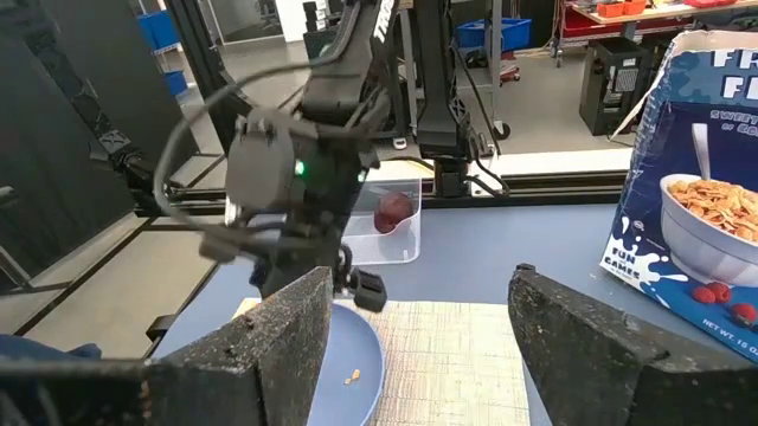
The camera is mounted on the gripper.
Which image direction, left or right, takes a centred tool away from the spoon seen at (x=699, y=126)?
Left.

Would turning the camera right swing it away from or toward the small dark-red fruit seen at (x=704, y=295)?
Toward.

